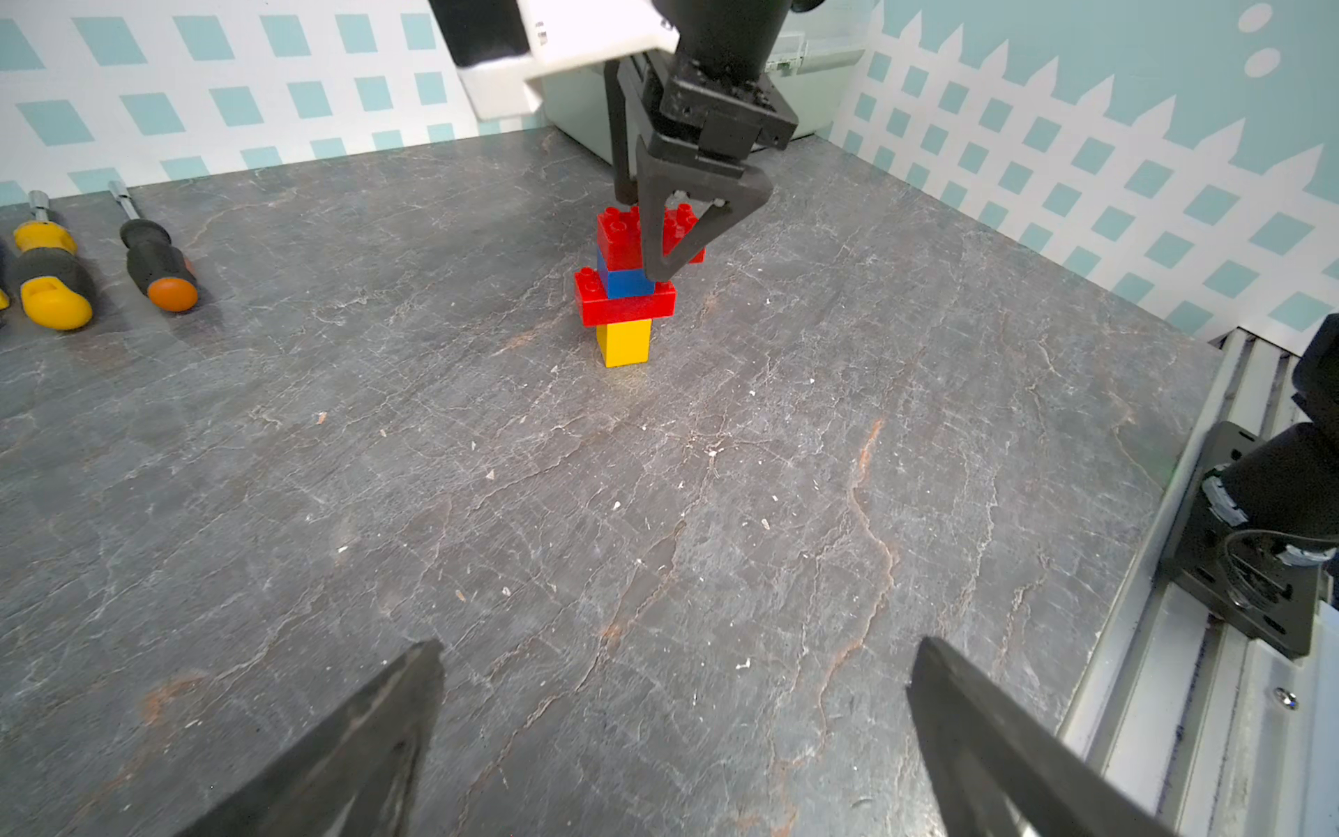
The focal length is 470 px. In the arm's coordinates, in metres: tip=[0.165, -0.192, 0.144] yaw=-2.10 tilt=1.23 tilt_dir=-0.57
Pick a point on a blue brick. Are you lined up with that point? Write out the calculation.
Blue brick: pixel (625, 283)
Where the gripper would land if lowered straight down: (639, 778)
Gap right in the image: about -0.023 m
Gap up in the image: about 0.231 m
Image right, in the arm's axes = (cos(yaw), sin(yaw)) = (cos(-2.10), sin(-2.10)) = (-0.505, -0.863)
Image up, in the arm's axes = (-sin(yaw), cos(yaw)) = (0.863, -0.505)
Move = gap right * image right + gap up * image up = -0.023 * (-0.505, -0.863) + 0.231 * (0.863, -0.505) = (0.211, -0.097) m
Target = tip + move = (0.165, -0.192) + (0.211, -0.097) = (0.376, -0.289) m
Distance to move = sqrt(0.211^2 + (-0.097)^2) = 0.232 m
Lined up (within 0.02 m)? 0.232 >= 0.02, so no
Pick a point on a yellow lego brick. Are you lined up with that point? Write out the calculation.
Yellow lego brick: pixel (625, 338)
Where the gripper would land if lowered straight down: (639, 778)
Gap right in the image: about -0.022 m
Gap up in the image: about 0.232 m
Image right, in the arm's axes = (cos(yaw), sin(yaw)) = (cos(-2.10), sin(-2.10)) = (-0.505, -0.863)
Image up, in the arm's axes = (-sin(yaw), cos(yaw)) = (0.863, -0.505)
Move = gap right * image right + gap up * image up = -0.022 * (-0.505, -0.863) + 0.232 * (0.863, -0.505) = (0.211, -0.098) m
Target = tip + move = (0.165, -0.192) + (0.211, -0.098) = (0.376, -0.290) m
Distance to move = sqrt(0.211^2 + (-0.098)^2) = 0.233 m
Lined up (within 0.02 m)? 0.233 >= 0.02, so no
